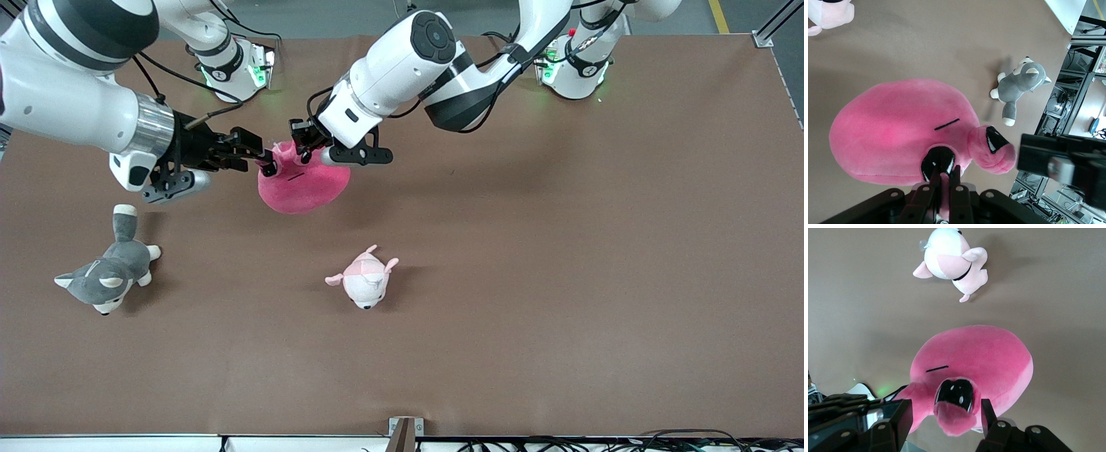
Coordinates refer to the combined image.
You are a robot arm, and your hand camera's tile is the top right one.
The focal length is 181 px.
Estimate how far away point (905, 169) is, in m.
0.174
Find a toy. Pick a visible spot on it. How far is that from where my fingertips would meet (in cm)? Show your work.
Where the fingertips would meet: pixel (947, 182), depth ≈ 16.4 cm
Toy: pixel (900, 135), depth ≈ 17.8 cm
Ahead = object depth - fingertip depth = 17.8 - 16.4 = 1.4 cm
Right of the fingertips ≈ -4.7 cm
Down from the fingertips ≈ -4.1 cm
Total distance = √(ahead² + right² + down²) = √(1.4² + (-4.7)² + (-4.1)²) = 6.4 cm
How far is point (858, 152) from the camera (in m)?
0.170
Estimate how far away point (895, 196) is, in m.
0.108
